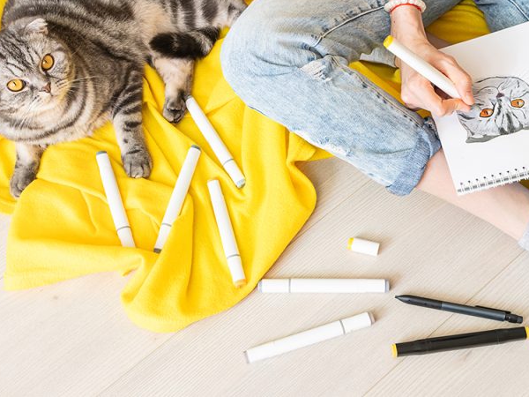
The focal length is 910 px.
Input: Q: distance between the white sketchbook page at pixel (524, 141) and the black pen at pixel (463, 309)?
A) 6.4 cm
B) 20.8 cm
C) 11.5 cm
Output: B
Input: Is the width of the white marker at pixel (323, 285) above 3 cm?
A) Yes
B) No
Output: B
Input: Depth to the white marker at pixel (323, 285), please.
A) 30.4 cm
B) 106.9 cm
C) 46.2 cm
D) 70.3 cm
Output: B
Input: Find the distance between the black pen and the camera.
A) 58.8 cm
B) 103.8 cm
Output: B
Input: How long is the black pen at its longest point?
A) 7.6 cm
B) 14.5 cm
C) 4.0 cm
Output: B
